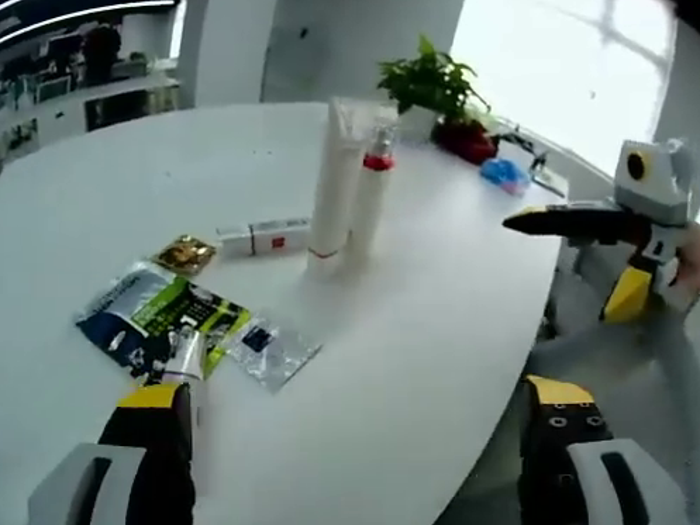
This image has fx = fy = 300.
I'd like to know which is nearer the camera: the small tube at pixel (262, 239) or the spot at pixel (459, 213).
the small tube at pixel (262, 239)

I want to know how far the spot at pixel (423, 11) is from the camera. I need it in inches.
70.2 in

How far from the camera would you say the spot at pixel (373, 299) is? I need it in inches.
12.4 in

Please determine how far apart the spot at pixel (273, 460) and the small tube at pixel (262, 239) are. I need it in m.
0.230 m

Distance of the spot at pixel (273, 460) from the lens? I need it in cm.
16.7 cm

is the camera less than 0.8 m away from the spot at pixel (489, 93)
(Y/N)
N

